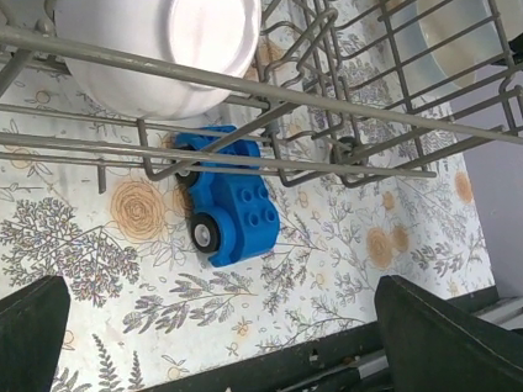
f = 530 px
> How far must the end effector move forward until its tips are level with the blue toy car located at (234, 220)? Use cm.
Roughly 13.7 centimetres
